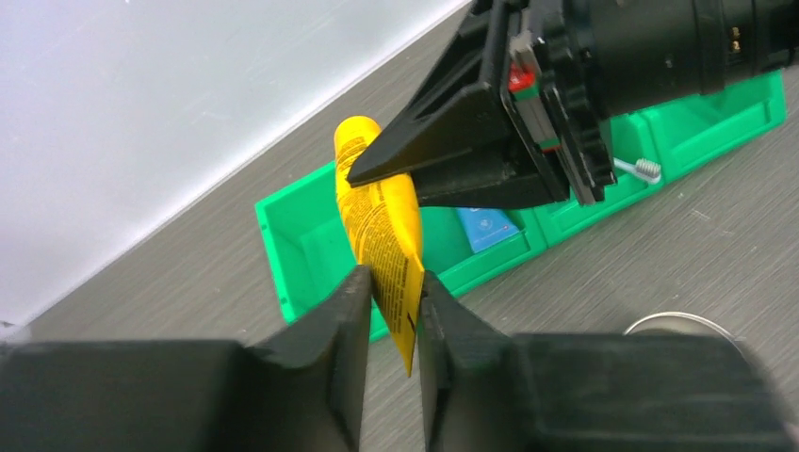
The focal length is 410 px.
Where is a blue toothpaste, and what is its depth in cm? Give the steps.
Pixel: (485, 227)
Edges: (466, 231), (506, 216)
Size in the image = sqrt((506 - 466)**2 + (231 - 216)**2) = 43 px
Real size ~ 4.0 cm
Distance from the camera = focal length * real size / size in the image = 410 * 4.0 / 43 = 38.1 cm
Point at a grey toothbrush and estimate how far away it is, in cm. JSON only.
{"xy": [639, 169], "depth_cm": 35.5}
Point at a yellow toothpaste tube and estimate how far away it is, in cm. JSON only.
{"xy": [383, 212], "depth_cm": 16.0}
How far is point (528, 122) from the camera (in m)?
0.138
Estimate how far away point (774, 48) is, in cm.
12.2
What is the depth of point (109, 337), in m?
0.515
